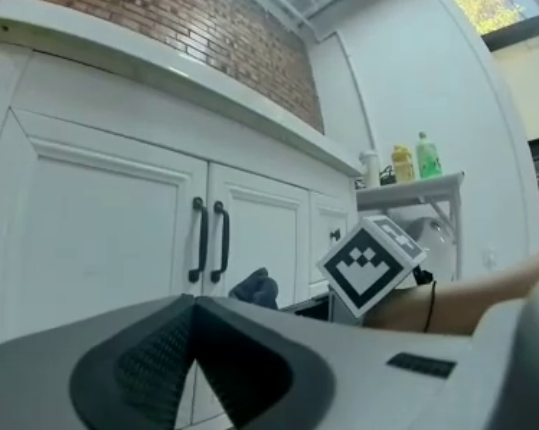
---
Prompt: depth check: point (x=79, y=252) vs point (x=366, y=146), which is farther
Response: Point (x=366, y=146).

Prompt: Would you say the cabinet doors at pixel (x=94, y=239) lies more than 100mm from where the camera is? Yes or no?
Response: Yes.

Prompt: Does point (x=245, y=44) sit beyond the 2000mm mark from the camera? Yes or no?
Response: No.

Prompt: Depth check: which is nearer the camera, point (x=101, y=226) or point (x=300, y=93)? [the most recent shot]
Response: Point (x=101, y=226).

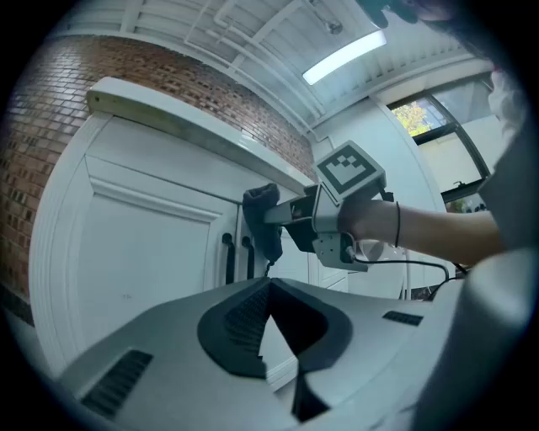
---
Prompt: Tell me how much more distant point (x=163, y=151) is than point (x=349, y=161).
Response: 48mm.

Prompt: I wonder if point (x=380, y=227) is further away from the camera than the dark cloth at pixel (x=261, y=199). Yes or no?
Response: No.

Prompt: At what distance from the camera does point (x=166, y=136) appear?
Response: 182mm.

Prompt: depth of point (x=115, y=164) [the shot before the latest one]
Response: 227mm.

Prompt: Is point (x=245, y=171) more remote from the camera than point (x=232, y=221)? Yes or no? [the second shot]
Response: Yes.

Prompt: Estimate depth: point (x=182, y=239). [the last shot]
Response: 180mm.

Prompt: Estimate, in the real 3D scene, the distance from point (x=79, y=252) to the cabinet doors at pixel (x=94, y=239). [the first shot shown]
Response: 24mm.

